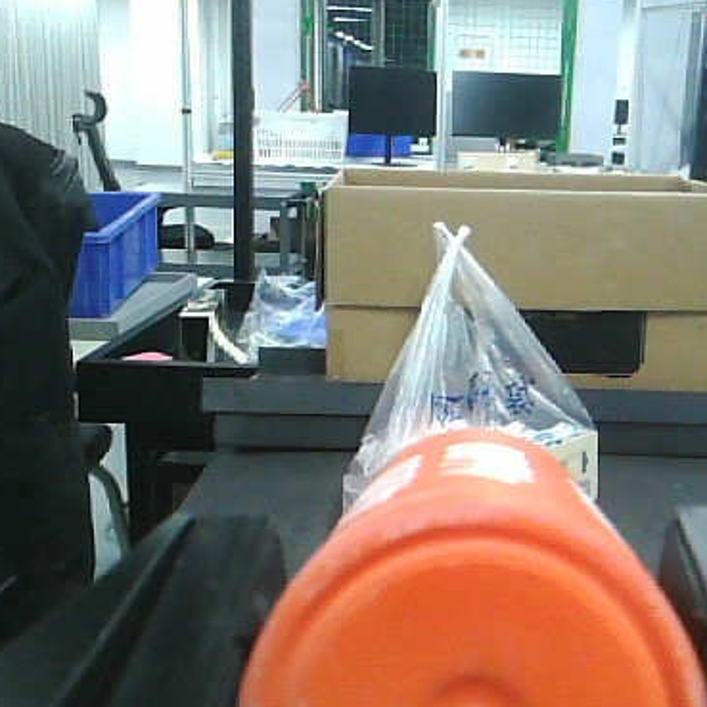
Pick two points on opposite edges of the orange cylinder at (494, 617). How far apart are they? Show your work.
True span ~ 3.5 cm
Opposite edges: (271, 617), (675, 617)
Apparent span = 675 - 271 = 404 px
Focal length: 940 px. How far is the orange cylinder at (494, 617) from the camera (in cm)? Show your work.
Depth = focal length * true span / apparent span = 940 * 3.5 / 404 = 8.1 cm
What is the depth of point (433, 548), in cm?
8.1
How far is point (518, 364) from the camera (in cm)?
84.1
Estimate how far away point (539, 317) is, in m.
0.987
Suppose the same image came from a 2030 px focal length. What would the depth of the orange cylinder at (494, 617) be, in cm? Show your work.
Depth = focal length * true span / apparent span = 2030 * 3.5 / 404 = 17.6 cm
